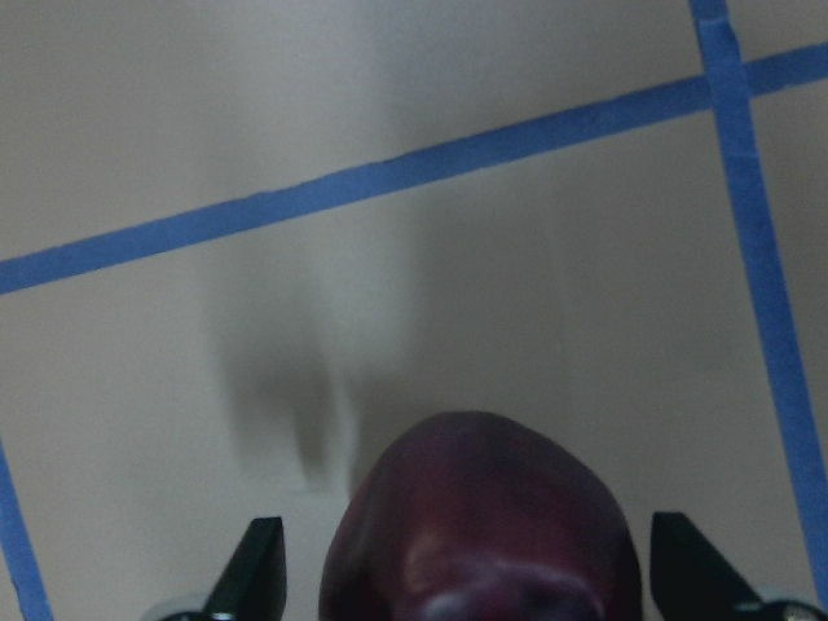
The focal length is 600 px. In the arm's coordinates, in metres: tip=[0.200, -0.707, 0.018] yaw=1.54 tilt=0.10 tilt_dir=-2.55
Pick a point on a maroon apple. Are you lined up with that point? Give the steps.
Maroon apple: pixel (479, 503)
Where the gripper would land: (464, 528)
Error right in the picture ≈ 0.004 m
Error up in the picture ≈ 0.012 m
Picture right, in the arm's axes = (cos(yaw), sin(yaw)) = (cos(1.54), sin(1.54)) = (0.031, 1.000)
Picture up, in the arm's axes = (-sin(yaw), cos(yaw)) = (-1.000, 0.031)
Move = error right × picture right + error up × picture up = 0.004 × (0.031, 1.000) + 0.012 × (-1.000, 0.031) = (-0.012, 0.004) m
New position = tip + move = (0.200, -0.707) + (-0.012, 0.004) = (0.188, -0.703) m
Distance to move = √((-0.012)² + 0.004²) = 0.013 m
Lined up (within 0.02 m)? 0.013 < 0.02, so yes
